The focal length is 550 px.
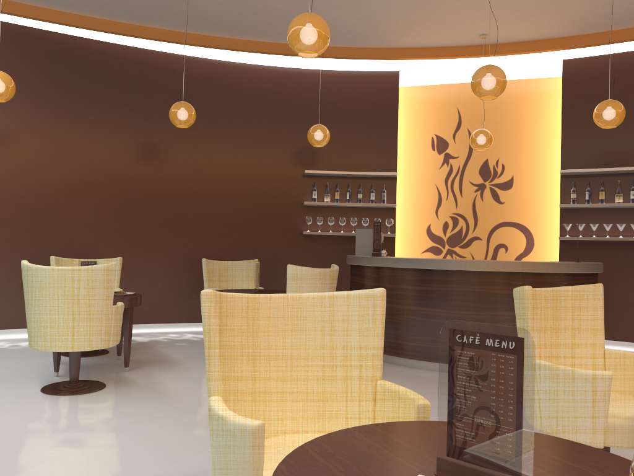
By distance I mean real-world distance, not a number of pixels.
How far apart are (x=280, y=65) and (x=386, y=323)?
174 inches

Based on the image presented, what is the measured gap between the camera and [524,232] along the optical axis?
8.18m

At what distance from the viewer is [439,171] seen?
8.57 m

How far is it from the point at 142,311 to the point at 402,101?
5.08 metres

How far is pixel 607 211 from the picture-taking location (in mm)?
7084

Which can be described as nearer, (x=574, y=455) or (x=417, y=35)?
(x=574, y=455)

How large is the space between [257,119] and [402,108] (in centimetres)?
241

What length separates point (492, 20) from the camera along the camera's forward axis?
263 inches

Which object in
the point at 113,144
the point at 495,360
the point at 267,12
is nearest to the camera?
the point at 495,360

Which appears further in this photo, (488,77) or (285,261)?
(285,261)

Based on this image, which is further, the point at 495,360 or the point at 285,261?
the point at 285,261

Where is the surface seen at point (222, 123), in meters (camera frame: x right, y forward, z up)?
(-1.33, 7.76, 1.61)

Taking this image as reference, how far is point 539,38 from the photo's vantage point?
7184 mm

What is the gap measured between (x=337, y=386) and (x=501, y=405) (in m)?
1.06

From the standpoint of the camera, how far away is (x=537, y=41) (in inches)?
285

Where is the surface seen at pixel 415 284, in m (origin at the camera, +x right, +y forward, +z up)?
(0.99, 5.49, -0.46)

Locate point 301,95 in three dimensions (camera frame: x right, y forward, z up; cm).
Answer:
(-23, 802, 208)

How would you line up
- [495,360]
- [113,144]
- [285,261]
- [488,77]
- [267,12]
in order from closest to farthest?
[495,360] → [488,77] → [267,12] → [113,144] → [285,261]

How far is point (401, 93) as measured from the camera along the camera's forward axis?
28.8 feet

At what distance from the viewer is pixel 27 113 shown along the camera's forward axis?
6728 millimetres

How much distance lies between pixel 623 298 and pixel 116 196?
21.8ft

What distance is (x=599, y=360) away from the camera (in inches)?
114

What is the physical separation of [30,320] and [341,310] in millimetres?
3040
